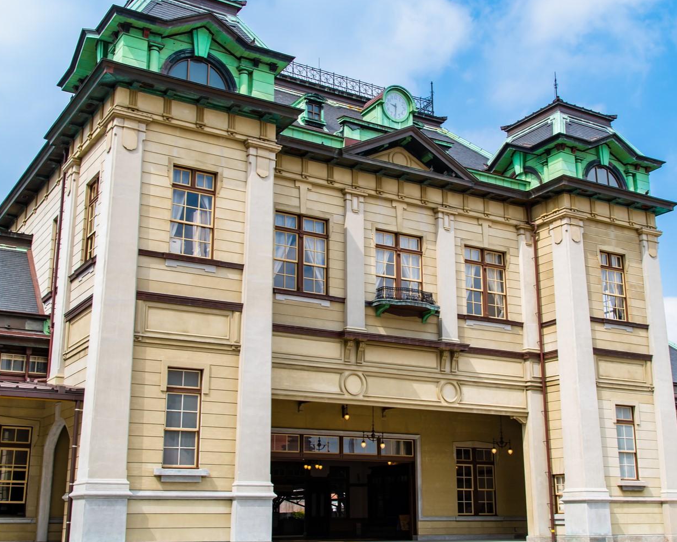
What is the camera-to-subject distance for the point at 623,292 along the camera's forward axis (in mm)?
25784

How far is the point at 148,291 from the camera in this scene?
1836 centimetres

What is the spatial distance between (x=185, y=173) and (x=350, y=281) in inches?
206

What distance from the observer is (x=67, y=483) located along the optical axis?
1948cm

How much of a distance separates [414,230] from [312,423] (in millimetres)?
6041

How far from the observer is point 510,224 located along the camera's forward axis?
25.6m

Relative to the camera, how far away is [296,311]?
21171mm

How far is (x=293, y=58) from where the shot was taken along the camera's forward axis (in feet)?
69.7

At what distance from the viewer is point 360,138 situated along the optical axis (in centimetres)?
2397

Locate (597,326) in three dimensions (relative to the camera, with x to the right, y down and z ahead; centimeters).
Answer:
(744, 158, 2460)

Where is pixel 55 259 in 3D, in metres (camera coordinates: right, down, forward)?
(-7.24, -0.30, 21.96)

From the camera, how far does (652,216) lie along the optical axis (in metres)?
26.9

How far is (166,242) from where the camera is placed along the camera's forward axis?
18.9 meters

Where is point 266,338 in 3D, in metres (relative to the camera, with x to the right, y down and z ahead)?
(-1.63, 1.51, 19.29)

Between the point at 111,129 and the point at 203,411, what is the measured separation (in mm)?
6507

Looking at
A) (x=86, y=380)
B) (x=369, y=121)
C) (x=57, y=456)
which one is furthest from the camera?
(x=369, y=121)

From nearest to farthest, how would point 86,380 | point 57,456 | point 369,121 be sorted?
1. point 86,380
2. point 57,456
3. point 369,121

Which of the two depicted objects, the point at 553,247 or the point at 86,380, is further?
the point at 553,247

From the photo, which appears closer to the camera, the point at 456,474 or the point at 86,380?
the point at 86,380

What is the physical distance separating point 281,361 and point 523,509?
11.1 m

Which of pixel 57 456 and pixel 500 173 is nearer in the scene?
pixel 57 456

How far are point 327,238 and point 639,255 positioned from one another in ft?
34.0

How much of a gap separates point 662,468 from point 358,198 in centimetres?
1162
